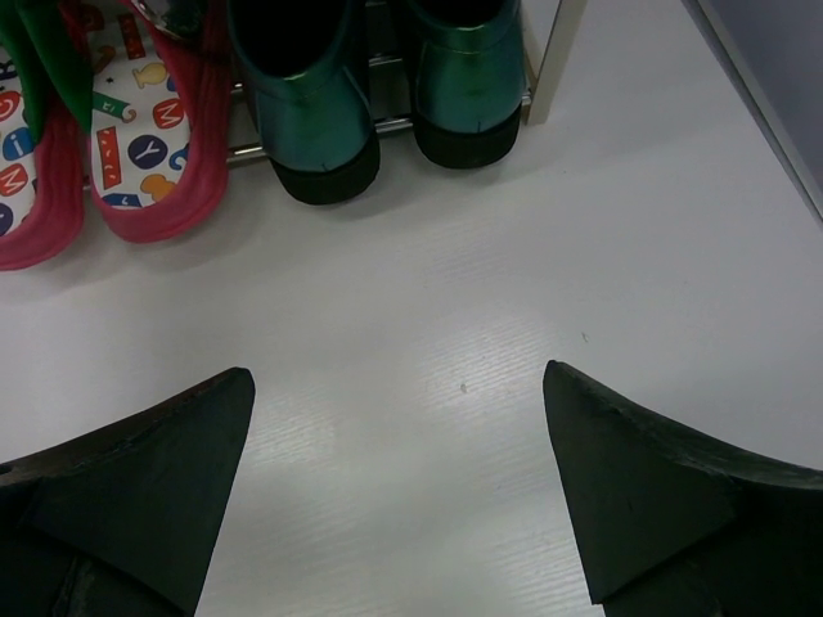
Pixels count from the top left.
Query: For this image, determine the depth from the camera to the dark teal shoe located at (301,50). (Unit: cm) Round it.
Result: Estimated at 26 centimetres.
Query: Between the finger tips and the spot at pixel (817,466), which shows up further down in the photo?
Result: The spot at pixel (817,466) is further down in the photo.
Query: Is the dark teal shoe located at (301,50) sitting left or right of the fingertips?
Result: For the dark teal shoe located at (301,50), it's left.
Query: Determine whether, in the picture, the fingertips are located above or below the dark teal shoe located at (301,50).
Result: In the picture, the fingertips are below the dark teal shoe located at (301,50).
